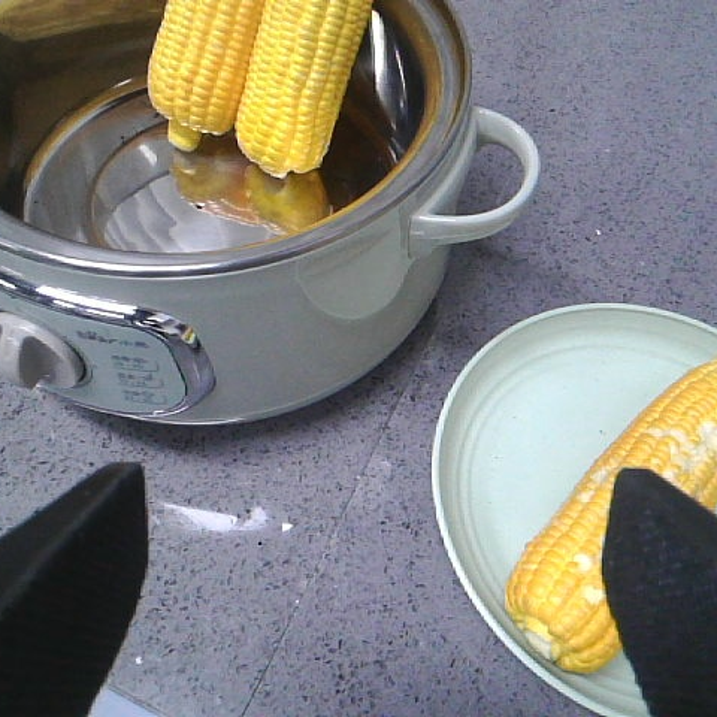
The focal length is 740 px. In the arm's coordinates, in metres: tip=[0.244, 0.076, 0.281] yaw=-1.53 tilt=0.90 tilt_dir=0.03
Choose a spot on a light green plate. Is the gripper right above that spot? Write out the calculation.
Light green plate: at (544, 396)
Going straight down, the gripper lands at: (363, 672)
Offset right in the image: about 0.089 m
Offset up in the image: about 0.128 m
Image right, in the arm's axes = (cos(yaw), sin(yaw)) = (cos(-1.53), sin(-1.53)) = (0.041, -0.999)
Image up, in the arm's axes = (-sin(yaw), cos(yaw)) = (0.999, 0.041)
Move = offset right * image right + offset up * image up = 0.089 * (0.041, -0.999) + 0.128 * (0.999, 0.041) = (0.132, -0.084) m
Target = tip + move = (0.244, 0.076) + (0.132, -0.084) = (0.376, -0.008) m
Length of the move = sqrt(0.132^2 + (-0.084)^2) = 0.156 m
Lined up (within 0.02 m)? 0.156 >= 0.02, so no
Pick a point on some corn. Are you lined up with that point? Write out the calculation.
Corn: at (309, 38)
Going straight down, the gripper lands at: (363, 672)
Offset right in the image: about -0.032 m
Offset up in the image: about 0.250 m
Image right, in the arm's axes = (cos(yaw), sin(yaw)) = (cos(-1.53), sin(-1.53)) = (0.041, -0.999)
Image up, in the arm's axes = (-sin(yaw), cos(yaw)) = (0.999, 0.041)
Move = offset right * image right + offset up * image up = -0.032 * (0.041, -0.999) + 0.250 * (0.999, 0.041) = (0.248, 0.042) m
Target = tip + move = (0.244, 0.076) + (0.248, 0.042) = (0.492, 0.118) m
Length of the move = sqrt(0.248^2 + 0.042^2) = 0.252 m
Lined up (within 0.02 m)? 0.252 >= 0.02, so no
